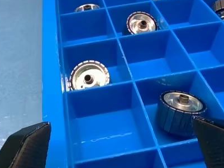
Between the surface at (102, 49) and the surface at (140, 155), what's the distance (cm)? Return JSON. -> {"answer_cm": 11.4}
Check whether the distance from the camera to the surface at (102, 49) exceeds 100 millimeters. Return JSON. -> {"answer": true}
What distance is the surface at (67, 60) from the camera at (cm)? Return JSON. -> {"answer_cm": 21.4}
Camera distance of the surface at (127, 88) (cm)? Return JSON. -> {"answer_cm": 18.1}
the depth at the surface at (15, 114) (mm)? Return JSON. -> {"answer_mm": 203}
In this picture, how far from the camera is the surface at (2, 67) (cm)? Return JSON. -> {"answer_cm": 24.4}
